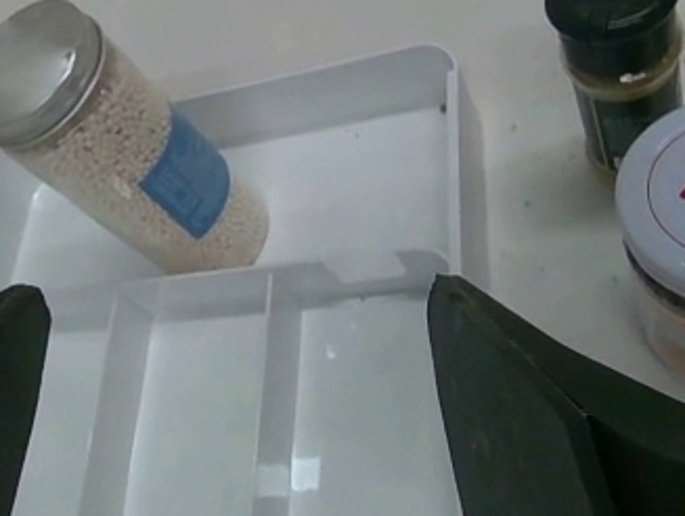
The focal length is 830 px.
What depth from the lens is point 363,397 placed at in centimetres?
34.5

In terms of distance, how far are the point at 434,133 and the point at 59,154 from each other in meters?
0.177

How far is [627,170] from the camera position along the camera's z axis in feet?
0.806

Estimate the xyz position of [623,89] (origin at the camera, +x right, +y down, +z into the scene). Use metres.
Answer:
(0.094, -0.057, 0.282)

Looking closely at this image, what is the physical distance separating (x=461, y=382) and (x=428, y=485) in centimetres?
20.3

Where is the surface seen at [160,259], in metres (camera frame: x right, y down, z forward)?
(-0.083, 0.000, 0.371)

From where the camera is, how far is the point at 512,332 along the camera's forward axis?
11.6 centimetres

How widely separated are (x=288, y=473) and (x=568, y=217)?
15.6cm

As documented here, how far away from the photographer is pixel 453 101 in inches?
13.44

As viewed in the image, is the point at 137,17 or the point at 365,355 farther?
the point at 137,17

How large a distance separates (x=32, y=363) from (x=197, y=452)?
23.5 centimetres

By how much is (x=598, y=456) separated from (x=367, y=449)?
0.862 ft

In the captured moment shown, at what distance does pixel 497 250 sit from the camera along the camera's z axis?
0.355 metres

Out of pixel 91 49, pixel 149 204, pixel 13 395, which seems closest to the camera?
pixel 13 395

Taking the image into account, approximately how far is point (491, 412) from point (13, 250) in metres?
0.398

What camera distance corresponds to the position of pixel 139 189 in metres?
0.322

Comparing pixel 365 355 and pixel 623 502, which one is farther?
pixel 365 355

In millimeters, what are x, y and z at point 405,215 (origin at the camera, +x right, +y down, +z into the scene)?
(28, -20, 375)

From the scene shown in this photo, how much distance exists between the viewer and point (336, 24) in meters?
0.447

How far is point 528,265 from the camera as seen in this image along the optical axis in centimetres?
34.7

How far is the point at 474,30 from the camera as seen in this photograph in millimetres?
410

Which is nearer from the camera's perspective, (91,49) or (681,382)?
(91,49)

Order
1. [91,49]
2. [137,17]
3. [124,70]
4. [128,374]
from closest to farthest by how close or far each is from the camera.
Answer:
[91,49] → [124,70] → [128,374] → [137,17]
